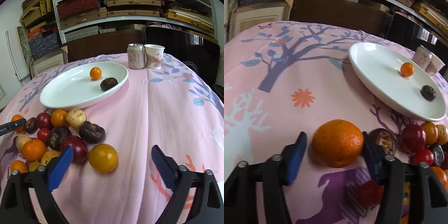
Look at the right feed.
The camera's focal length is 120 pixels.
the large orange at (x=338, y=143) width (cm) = 4.4
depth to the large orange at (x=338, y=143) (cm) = 9.2
